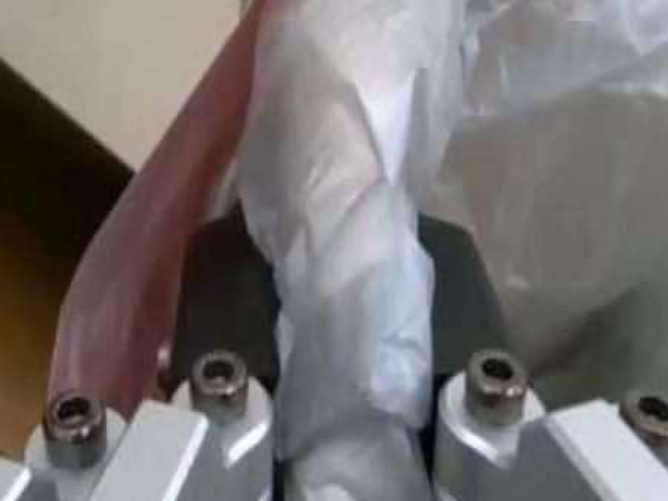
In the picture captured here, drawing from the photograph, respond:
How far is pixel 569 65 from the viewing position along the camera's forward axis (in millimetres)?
153

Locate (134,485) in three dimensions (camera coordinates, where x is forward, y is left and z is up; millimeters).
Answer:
(78, 22, -19)

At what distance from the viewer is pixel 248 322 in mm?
108

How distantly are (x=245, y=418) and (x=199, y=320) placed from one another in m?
0.02

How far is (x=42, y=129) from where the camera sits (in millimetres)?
713

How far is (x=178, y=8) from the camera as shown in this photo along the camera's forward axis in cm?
36.3

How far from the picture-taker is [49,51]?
1.214ft

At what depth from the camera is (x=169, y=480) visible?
0.08m

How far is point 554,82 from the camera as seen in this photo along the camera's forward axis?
6.10 inches

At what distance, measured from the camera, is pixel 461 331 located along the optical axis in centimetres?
10.8

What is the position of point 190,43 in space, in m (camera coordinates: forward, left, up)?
(0.372, 0.076, 0.081)

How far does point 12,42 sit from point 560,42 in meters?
0.31

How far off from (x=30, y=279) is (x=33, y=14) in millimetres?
302

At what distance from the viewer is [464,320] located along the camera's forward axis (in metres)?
0.11

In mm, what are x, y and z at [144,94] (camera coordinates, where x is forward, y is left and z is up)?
(385, 103, 64)
